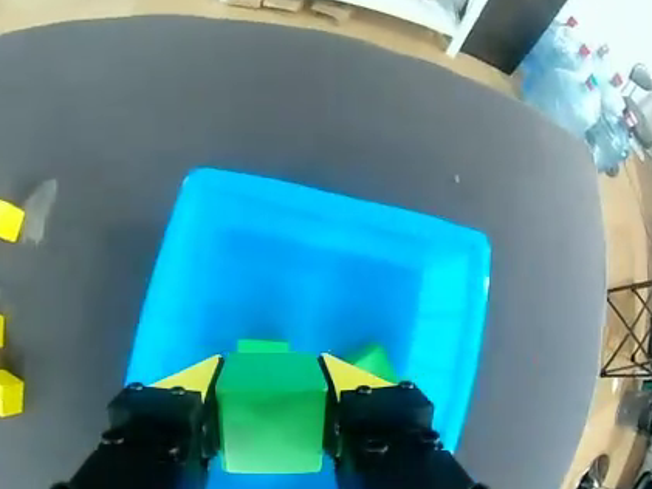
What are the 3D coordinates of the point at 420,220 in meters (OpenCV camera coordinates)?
(0.048, -0.012, 0.163)

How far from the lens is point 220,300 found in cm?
20.3

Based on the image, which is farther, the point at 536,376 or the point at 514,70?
the point at 514,70

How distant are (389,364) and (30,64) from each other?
51.4 cm

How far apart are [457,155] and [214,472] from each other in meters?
0.312

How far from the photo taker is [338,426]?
7.7cm

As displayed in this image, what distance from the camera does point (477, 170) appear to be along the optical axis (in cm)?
26.1

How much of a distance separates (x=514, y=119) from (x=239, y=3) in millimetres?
1415

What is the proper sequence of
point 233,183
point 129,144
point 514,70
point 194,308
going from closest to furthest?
point 233,183 → point 194,308 → point 129,144 → point 514,70

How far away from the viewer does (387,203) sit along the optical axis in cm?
24.3

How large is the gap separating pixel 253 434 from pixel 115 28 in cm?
41.2

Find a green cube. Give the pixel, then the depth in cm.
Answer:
(270, 424), 8.6 cm

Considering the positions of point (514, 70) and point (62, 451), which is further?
point (514, 70)

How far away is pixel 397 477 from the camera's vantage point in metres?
0.059

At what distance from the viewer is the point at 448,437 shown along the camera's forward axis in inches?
5.78

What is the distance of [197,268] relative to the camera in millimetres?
195

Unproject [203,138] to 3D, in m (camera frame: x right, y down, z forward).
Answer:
(-0.095, -0.084, 0.236)

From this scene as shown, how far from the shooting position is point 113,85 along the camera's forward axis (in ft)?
0.783
